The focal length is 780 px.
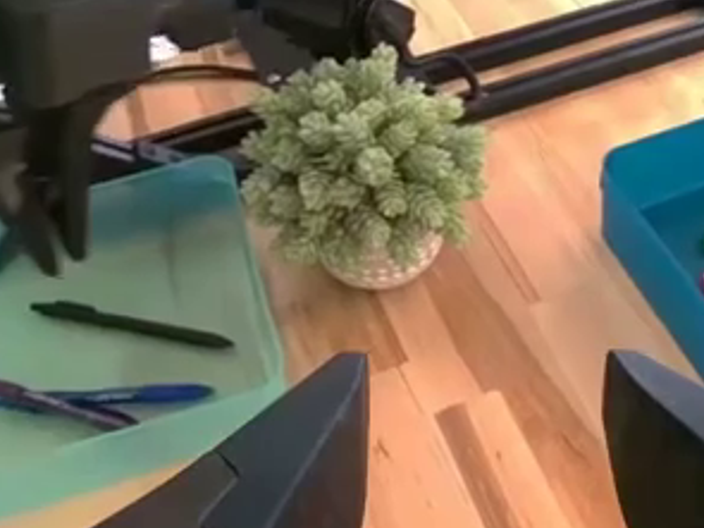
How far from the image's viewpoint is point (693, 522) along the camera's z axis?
7.7cm

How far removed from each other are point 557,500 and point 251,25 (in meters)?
0.477

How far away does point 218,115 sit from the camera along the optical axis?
64.1 cm

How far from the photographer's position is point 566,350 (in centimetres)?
49.3

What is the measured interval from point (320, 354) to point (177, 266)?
0.426 ft

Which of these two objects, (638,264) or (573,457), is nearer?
(573,457)

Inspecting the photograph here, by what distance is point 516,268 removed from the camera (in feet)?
1.756

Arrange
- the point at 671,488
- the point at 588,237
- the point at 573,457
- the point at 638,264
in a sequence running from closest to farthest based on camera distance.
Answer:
1. the point at 671,488
2. the point at 573,457
3. the point at 638,264
4. the point at 588,237

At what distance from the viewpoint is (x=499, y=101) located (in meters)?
0.623

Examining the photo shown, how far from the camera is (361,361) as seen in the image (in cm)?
10.1

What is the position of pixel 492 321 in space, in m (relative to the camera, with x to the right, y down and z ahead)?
(0.095, 0.038, 0.512)

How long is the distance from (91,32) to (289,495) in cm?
21.5

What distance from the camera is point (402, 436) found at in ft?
1.541

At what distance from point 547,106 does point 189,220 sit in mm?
301

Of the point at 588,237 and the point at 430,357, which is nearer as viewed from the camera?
the point at 430,357

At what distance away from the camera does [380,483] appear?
17.87 inches

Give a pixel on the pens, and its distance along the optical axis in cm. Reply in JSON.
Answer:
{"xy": [87, 397], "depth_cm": 49.8}

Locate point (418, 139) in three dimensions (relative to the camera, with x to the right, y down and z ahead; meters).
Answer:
(0.040, -0.073, 0.455)
